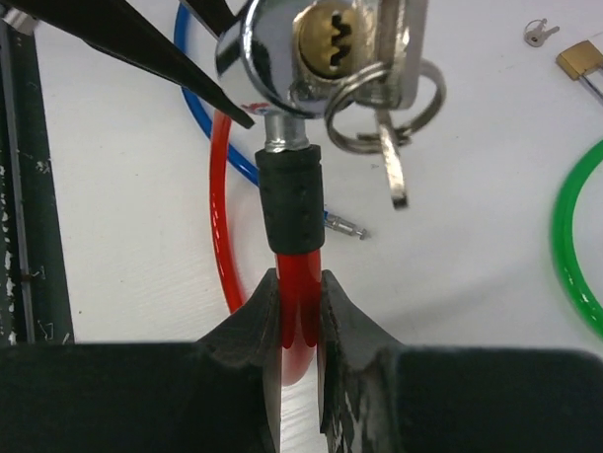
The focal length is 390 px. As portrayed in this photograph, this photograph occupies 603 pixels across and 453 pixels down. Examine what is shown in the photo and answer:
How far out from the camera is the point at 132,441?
0.097 feet

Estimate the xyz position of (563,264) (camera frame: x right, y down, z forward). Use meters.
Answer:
(0.185, 0.026, 0.269)

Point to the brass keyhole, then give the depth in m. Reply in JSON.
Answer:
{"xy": [325, 30], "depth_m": 0.074}

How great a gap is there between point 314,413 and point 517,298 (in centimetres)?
16.3

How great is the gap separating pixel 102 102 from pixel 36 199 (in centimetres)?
11.1

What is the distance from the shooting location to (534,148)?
12.25 inches

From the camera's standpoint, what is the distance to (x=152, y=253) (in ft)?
1.019

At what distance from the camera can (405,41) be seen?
2.69 inches

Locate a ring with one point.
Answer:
[389, 99]

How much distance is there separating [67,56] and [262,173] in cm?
42.0

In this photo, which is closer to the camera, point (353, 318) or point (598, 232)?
point (353, 318)

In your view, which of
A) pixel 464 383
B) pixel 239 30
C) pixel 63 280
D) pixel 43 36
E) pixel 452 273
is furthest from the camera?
pixel 43 36

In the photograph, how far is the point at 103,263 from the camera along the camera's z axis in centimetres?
31.2

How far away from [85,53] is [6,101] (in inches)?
3.66

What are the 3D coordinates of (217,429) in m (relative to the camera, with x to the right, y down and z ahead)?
(-0.011, 0.026, 0.048)

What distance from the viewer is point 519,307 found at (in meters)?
0.267

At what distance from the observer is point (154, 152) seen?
1.136ft

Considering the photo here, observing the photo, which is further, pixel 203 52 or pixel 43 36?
pixel 43 36

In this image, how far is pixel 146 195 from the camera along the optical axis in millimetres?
330

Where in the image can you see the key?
(394, 173)
